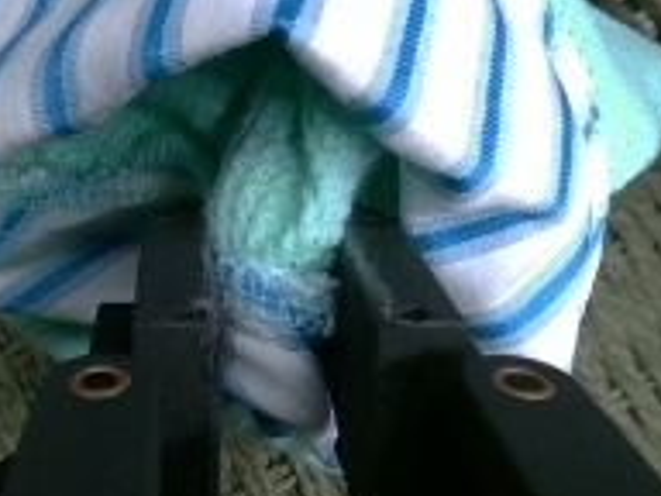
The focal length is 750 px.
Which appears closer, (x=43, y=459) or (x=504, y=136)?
(x=43, y=459)

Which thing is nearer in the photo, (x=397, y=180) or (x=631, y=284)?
(x=397, y=180)

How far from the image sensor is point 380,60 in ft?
0.257

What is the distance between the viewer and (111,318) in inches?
3.41

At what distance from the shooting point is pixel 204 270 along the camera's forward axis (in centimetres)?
8.6

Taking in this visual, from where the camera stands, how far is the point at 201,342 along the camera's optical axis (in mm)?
77

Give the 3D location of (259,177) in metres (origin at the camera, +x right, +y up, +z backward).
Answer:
(-0.009, 0.009, -0.093)

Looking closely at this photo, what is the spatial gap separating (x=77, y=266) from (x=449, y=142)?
5.7cm

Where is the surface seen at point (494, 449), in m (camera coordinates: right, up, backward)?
(0.013, -0.017, -0.067)

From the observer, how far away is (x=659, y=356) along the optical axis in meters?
0.202

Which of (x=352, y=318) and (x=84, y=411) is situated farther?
(x=352, y=318)

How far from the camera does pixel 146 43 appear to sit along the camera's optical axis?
7.6 cm

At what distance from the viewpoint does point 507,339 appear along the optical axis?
0.101 meters

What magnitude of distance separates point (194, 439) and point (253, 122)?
40mm

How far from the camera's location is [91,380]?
0.231ft

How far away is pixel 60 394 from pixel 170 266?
24 millimetres

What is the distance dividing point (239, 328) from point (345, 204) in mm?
21
